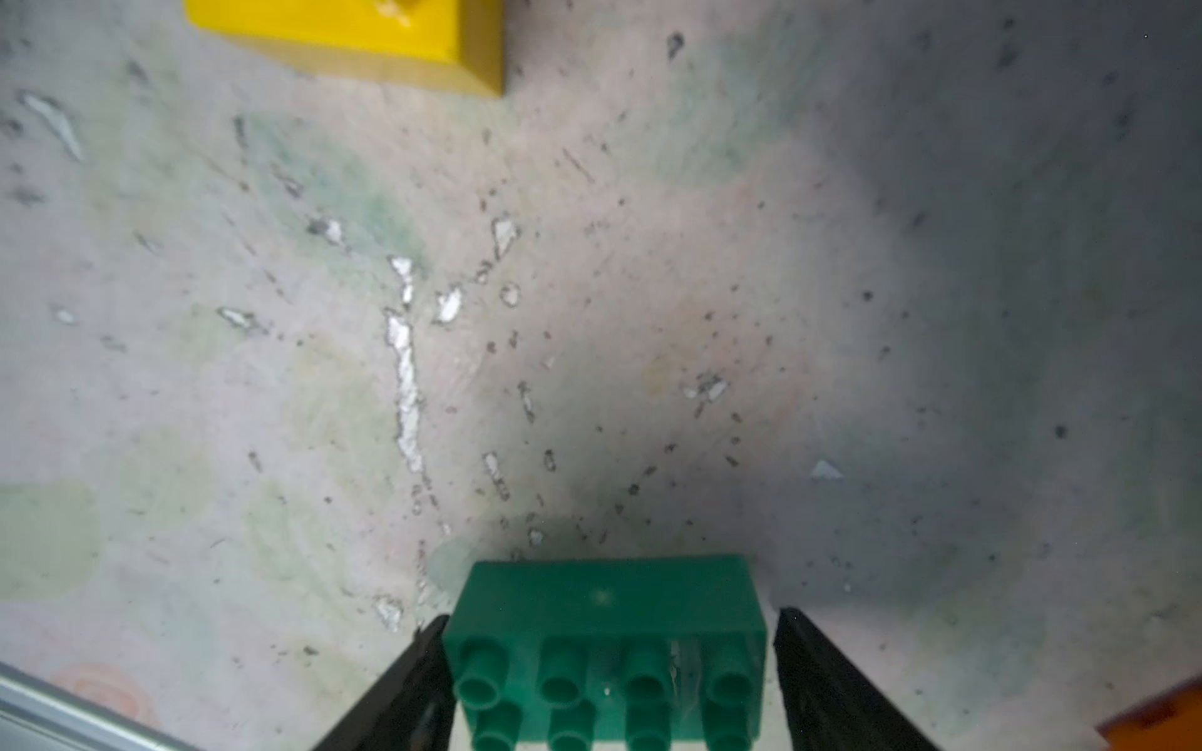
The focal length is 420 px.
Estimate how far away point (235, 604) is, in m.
0.107
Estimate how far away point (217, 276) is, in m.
0.078
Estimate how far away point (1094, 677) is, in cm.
10.4
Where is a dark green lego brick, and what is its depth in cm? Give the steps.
Location: (595, 650)
Edges: (447, 653), (764, 653)
Size in pixels = 764 - 447 = 317 px
True size ≈ 6.1 cm
Distance = focal length · true size / size in pixels = 420 · 6.1 / 317 = 8.1 cm
